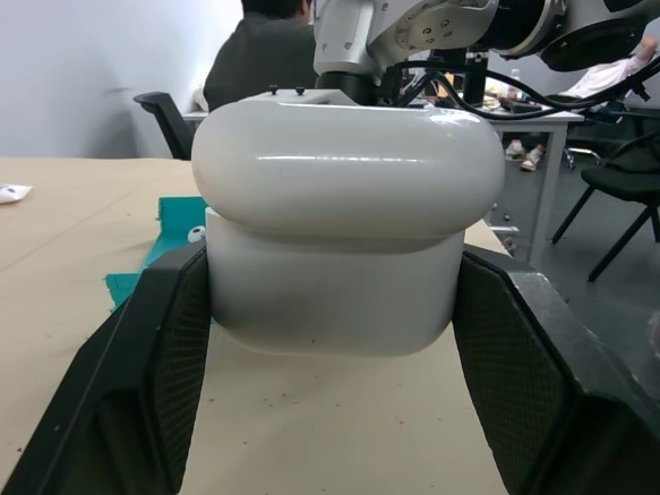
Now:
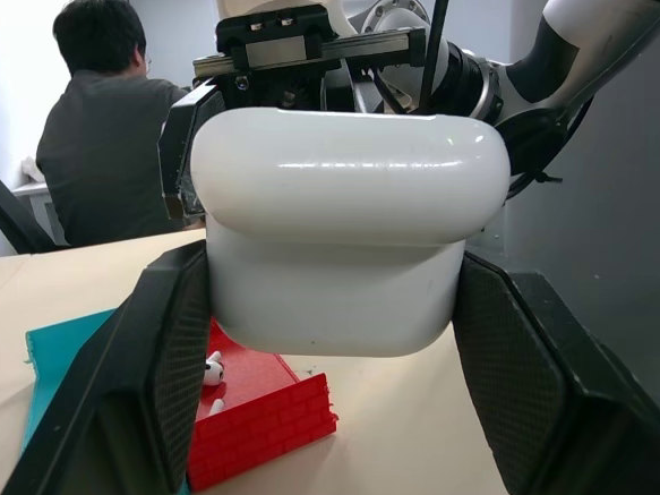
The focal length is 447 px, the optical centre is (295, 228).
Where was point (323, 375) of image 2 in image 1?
hidden
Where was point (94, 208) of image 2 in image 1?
hidden
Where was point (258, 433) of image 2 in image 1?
hidden
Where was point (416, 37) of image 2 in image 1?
moved
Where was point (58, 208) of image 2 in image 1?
hidden
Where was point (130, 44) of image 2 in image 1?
out of view
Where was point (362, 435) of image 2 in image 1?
hidden
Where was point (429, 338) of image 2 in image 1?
on the gripper
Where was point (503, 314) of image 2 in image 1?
on the gripper
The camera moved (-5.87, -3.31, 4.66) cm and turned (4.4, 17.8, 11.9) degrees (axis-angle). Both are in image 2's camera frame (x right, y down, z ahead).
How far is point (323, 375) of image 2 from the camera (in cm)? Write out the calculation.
Match in image 1: hidden, so can't triangulate
Estimated depth ≈ 22.5 cm
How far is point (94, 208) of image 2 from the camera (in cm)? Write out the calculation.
Match in image 1: hidden, so can't triangulate
Estimated depth ≈ 93.4 cm
